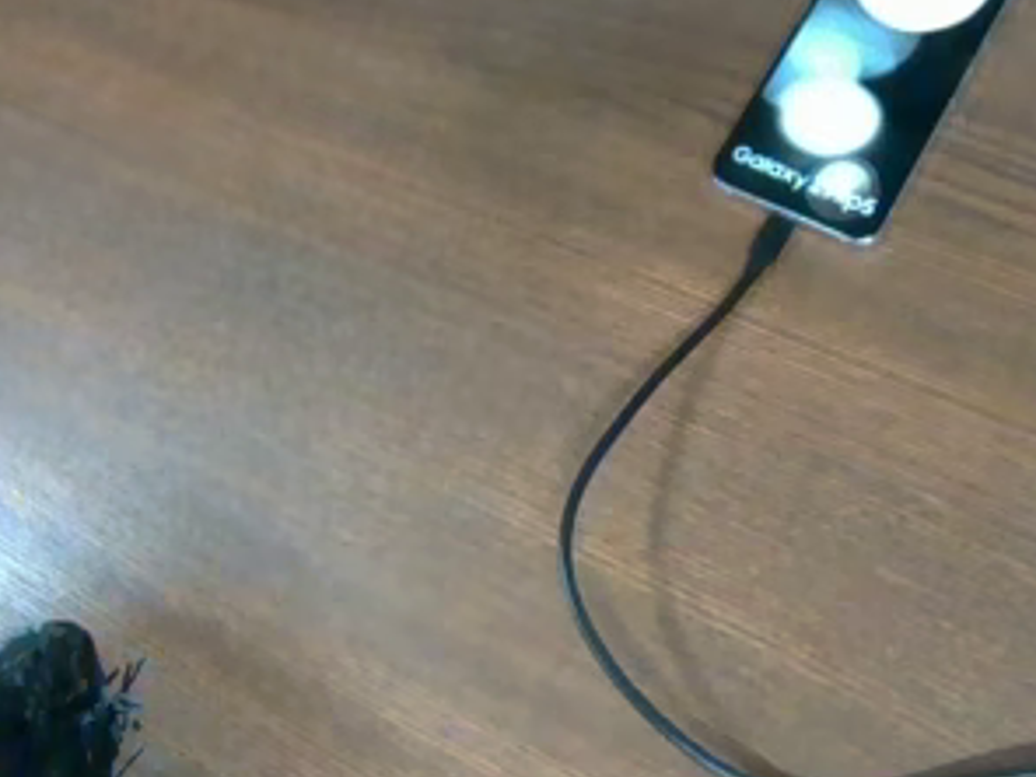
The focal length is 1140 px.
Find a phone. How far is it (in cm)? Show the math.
Position in the image: (834, 124)
Endpoints: (808, 6), (958, 90)
Size in the image = √((958 - 808)² + (90 - 6)²) = 172 px
Actual size ≈ 7.1 cm
Distance = focal length × actual size / size in the image = 1140 × 7.1 / 172 = 47.1 cm
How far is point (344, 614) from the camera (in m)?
0.409
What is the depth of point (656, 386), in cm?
41.9
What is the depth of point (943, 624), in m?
0.369
